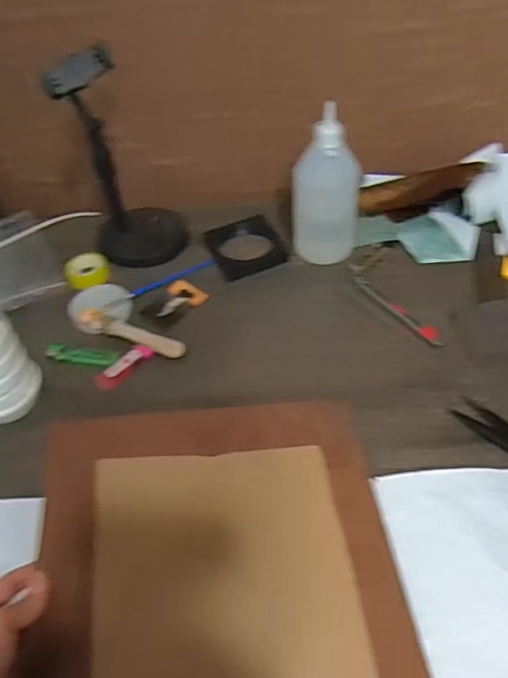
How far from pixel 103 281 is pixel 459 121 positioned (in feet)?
1.76

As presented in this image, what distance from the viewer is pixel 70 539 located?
45.4 cm

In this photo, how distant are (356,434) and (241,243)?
1.011 ft

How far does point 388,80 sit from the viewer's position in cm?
72.5

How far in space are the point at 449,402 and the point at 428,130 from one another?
1.345ft

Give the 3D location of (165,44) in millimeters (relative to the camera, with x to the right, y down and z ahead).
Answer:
(-115, -382, 705)

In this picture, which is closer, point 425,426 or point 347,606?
point 347,606

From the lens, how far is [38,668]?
38.9cm

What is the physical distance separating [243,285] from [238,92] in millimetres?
276

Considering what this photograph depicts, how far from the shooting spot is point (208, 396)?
1.915 ft

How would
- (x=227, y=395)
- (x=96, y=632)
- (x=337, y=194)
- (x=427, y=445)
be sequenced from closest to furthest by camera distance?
1. (x=96, y=632)
2. (x=427, y=445)
3. (x=227, y=395)
4. (x=337, y=194)

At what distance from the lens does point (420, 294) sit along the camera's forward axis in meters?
0.66

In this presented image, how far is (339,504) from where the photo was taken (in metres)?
0.49

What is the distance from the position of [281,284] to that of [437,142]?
1.033 ft

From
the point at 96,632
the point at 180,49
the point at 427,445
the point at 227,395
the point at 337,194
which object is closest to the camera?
the point at 96,632

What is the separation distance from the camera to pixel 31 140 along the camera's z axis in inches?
30.07

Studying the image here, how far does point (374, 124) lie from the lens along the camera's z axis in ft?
2.51

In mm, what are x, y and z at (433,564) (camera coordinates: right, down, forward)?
(151, 190, 458)

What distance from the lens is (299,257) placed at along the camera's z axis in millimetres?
715

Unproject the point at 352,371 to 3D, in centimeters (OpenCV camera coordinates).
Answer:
(11.0, 3.6, 60.4)

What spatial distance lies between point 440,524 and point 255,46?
24.54 inches

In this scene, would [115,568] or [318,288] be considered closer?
[115,568]

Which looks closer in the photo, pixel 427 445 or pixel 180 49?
pixel 427 445
